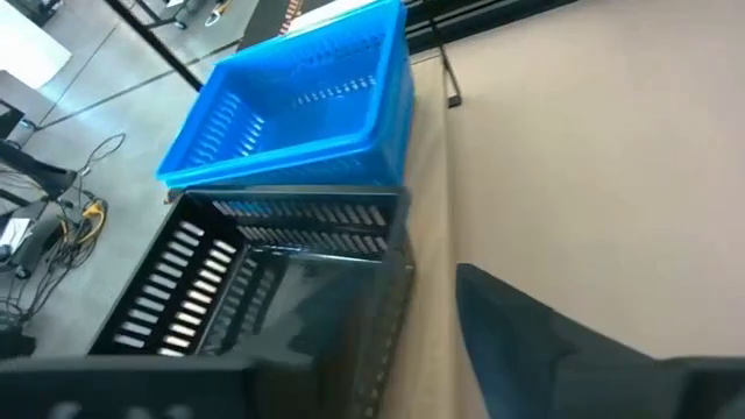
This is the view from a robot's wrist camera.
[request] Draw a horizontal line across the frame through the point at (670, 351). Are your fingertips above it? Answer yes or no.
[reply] Yes.
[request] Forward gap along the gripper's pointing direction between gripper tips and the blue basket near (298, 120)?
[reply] Around 20.9 cm.
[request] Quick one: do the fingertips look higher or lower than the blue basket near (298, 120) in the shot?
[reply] Lower.
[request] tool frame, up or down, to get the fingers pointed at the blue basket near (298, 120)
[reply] Up.
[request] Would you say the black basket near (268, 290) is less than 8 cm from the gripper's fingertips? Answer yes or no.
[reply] No.
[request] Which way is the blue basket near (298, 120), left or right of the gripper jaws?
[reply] Left.
